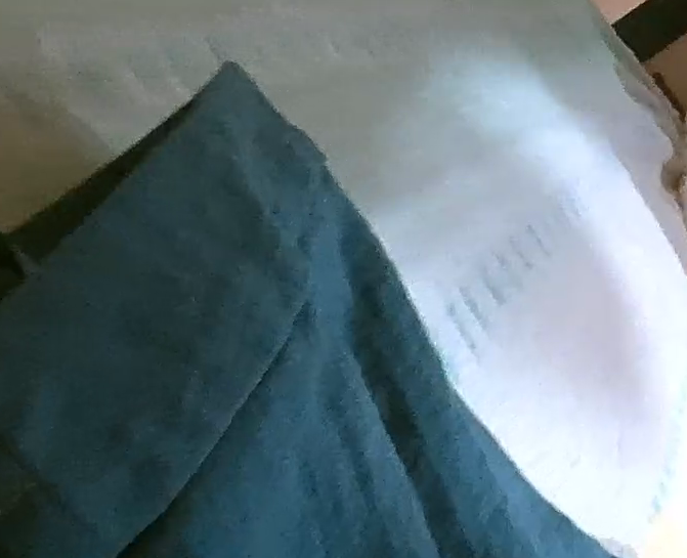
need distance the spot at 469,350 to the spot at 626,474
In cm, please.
Approximately 13.1 cm

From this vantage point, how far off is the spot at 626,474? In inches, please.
Approximately 14.6 in

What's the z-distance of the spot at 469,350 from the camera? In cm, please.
Approximately 31.5 cm

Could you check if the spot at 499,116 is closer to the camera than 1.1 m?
Yes

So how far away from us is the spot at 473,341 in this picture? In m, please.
Approximately 0.321 m

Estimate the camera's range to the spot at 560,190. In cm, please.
Approximately 49.5 cm

